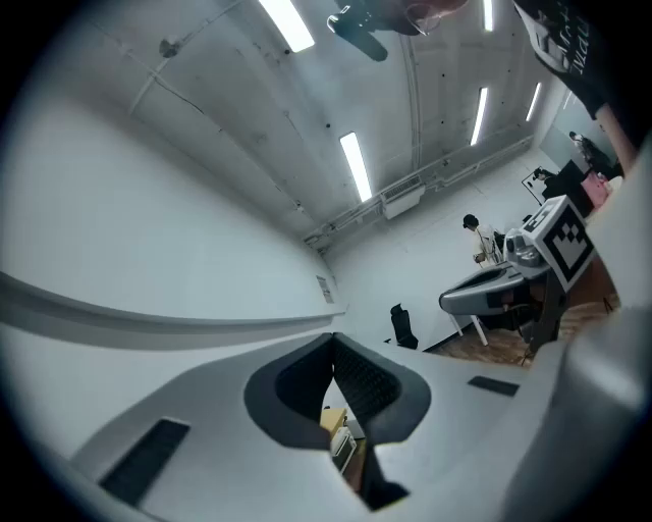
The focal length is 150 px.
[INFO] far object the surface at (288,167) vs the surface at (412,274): The surface at (412,274)
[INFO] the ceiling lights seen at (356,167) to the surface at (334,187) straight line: 0.8 meters
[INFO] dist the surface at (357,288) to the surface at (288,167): 2.9 meters
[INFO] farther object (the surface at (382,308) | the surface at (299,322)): The surface at (382,308)
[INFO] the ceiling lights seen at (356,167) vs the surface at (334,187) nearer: The ceiling lights seen at (356,167)
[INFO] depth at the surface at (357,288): 3.7 meters
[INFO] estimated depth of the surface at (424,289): 3.2 meters
